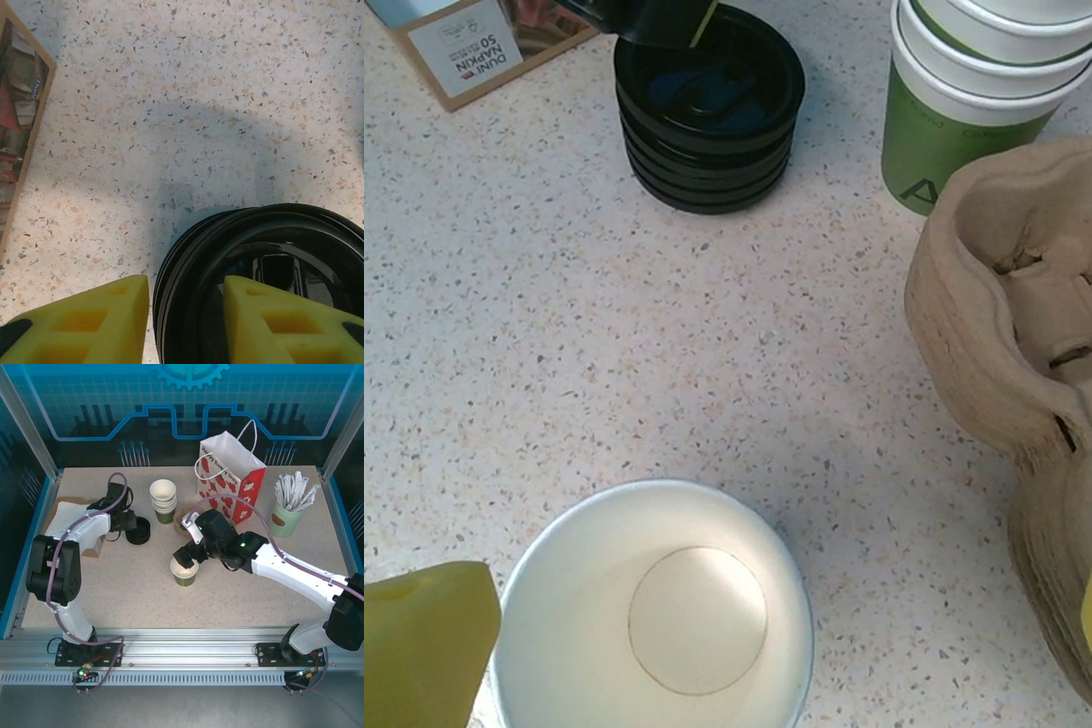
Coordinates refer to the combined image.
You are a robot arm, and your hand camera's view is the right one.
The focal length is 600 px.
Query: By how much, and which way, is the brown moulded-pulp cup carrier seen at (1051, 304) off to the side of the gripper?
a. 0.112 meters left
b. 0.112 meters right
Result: b
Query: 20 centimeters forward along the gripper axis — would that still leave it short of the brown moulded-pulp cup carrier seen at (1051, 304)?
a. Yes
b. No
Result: b
